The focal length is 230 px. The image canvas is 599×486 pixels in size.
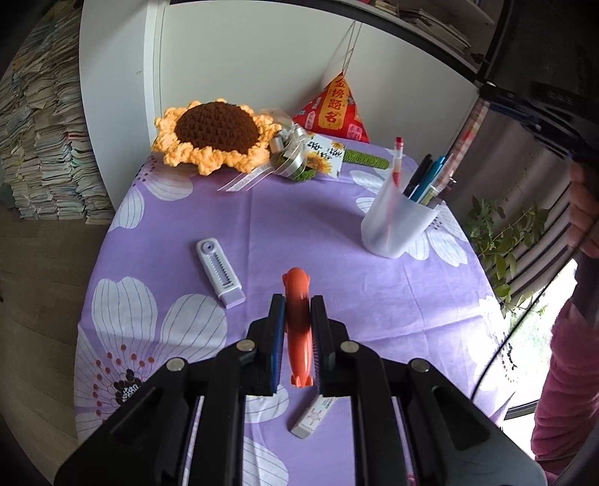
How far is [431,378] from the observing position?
5.5cm

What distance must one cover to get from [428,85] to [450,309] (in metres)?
0.700

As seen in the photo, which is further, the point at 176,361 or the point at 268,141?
the point at 268,141

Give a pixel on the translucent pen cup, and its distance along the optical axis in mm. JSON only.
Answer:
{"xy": [397, 224], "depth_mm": 238}

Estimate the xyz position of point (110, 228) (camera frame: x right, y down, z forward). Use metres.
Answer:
(-0.237, -0.019, 0.213)

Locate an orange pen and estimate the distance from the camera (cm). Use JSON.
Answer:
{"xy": [298, 325], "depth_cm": 11.3}

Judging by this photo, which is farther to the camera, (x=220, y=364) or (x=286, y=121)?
(x=286, y=121)

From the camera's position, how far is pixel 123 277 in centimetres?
18.5

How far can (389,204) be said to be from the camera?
233 millimetres

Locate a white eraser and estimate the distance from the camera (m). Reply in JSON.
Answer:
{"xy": [313, 415], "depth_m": 0.149}

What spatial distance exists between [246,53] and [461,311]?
0.710 meters

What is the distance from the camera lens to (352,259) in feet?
0.887

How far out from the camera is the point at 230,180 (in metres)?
0.308

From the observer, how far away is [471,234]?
0.505 meters

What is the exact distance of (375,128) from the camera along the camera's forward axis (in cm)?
66.7

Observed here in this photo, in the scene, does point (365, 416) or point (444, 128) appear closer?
point (365, 416)

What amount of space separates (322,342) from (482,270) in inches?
15.99

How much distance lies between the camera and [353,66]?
490 mm

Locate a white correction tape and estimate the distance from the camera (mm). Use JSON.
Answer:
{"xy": [219, 271], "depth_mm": 207}

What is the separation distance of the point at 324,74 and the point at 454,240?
53.2cm

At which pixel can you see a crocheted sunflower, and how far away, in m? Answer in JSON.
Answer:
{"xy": [215, 135], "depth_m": 0.272}

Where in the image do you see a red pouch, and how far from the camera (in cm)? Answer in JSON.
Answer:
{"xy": [333, 110], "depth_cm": 48.6}

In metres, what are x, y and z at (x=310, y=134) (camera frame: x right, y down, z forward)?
(0.017, -0.198, 0.380)
